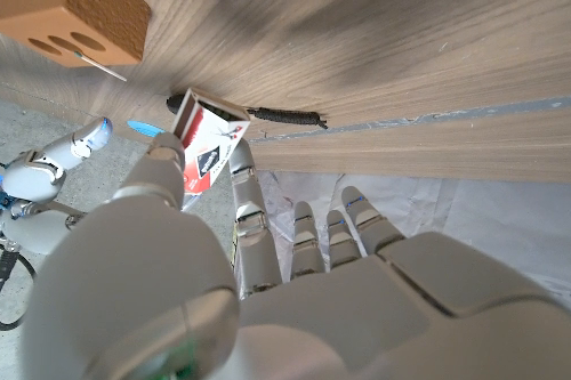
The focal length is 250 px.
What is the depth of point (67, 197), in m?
0.786
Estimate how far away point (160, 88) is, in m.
0.341
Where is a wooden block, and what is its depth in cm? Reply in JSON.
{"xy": [96, 27], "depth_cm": 15.8}
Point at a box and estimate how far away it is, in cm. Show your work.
Location: (210, 120)
Opposite edges: (173, 130), (229, 156)
Size in pixels = √((229 - 173)² + (156 - 130)²) = 62 px
Physical size ≈ 3.2 cm
Depth = focal length × physical size / size in pixels = 250 × 3.2 / 62 = 12.9 cm
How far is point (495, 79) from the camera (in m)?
0.181
